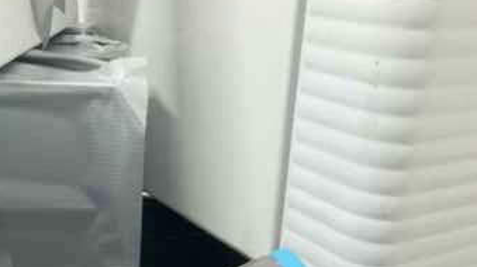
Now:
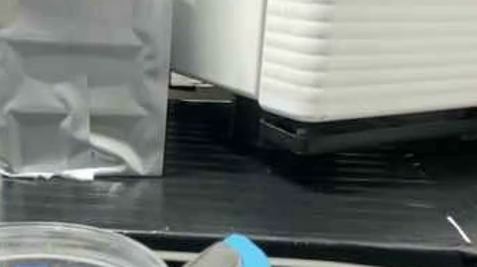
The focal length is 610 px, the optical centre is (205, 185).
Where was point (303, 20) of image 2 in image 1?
[356, 188]
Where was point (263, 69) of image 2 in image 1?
[284, 240]
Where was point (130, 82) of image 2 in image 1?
[79, 261]
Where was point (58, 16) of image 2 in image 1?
out of view
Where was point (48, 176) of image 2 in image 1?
out of view
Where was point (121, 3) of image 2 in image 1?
[62, 151]
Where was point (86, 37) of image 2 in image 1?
[7, 200]
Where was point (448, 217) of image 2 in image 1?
out of view
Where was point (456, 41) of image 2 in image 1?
out of view
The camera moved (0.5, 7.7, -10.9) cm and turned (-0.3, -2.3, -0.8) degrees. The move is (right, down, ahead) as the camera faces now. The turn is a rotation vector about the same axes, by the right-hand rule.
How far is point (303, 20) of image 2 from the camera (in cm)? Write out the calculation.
Match in image 1: (356, 188)
Lens distortion: small
Corrected for the turn = (356, 188) rotated by (0.3, 2.3, 0.8) degrees = (382, 187)
Shift in y = 187 − 20 = 167 px
Pixels from centre = 187 − 185 = 2 px
Depth = (focal length × move down − pixels from centre × move ahead) / shift = (610 × 7.7 − 2 × (-10.9)) / 167 = (4697 − (-21.8)) / 167 = 4718.8 / 167 = 28.3 cm
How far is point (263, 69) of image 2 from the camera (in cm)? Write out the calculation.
Match in image 1: (284, 240)
Lens distortion: small
Corrected for the turn = (284, 240) rotated by (0.3, 2.3, 0.8) degrees = (308, 238)
Shift in y = 238 − 69 = 169 px
Pixels from centre = 238 − 185 = 53 px
Depth = (focal length × move down − pixels from centre × move ahead) / shift = (610 × 7.7 − 53 × (-10.9)) / 169 = (4697 − (-577.7)) / 169 = 5274.7 / 169 = 31.2 cm
